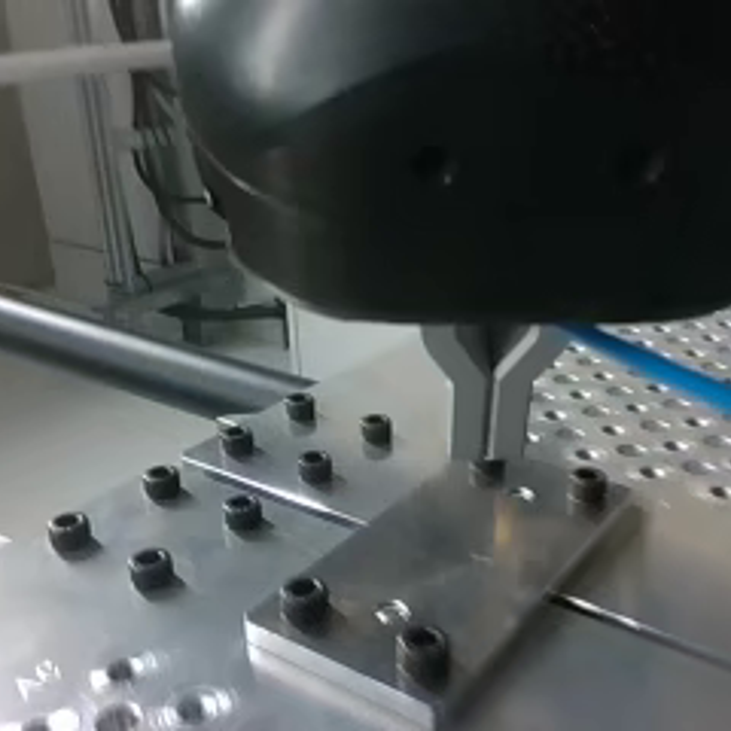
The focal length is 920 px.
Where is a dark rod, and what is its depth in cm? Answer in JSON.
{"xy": [196, 382], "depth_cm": 41.0}
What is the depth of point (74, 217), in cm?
254.3
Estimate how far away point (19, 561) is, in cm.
22.3
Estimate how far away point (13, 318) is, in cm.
47.6
